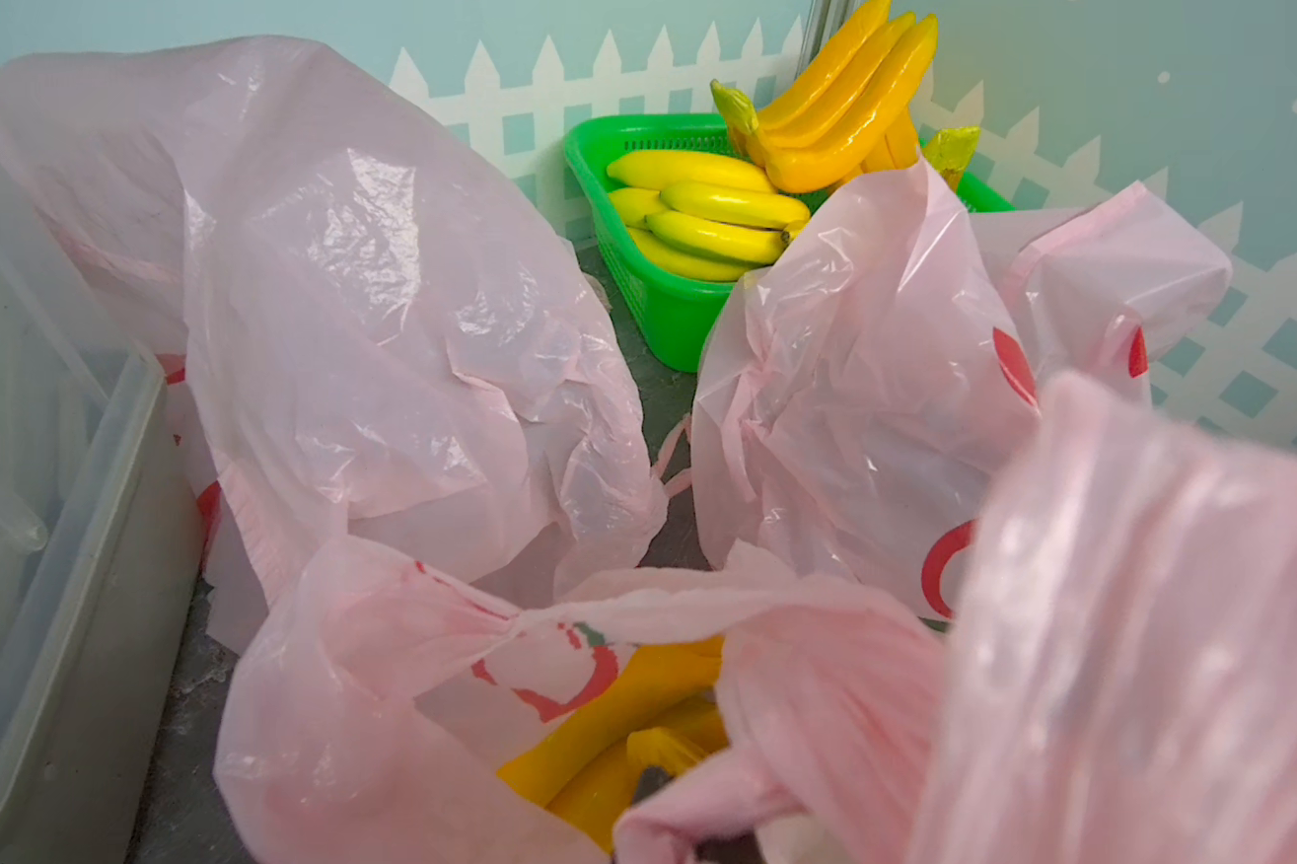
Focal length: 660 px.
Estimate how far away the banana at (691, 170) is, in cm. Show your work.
Physical span ≈ 14.0 cm
Opposite edges: (607, 168), (762, 172)
Span in the image = √((762 − 607)² + (172 − 168)²) = 155 px
Depth = focal length × physical span / span in the image = 660 × 14.0 / 155 = 59.6 cm
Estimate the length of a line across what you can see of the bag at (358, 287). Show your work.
Physical span ≈ 15.1 cm
Opposite edges: (194, 394), (514, 186)
Span in the image = √((514 − 194)² + (394 − 186)²) = 382 px
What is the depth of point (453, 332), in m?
0.262
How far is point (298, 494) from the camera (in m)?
0.225
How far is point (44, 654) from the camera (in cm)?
21.7
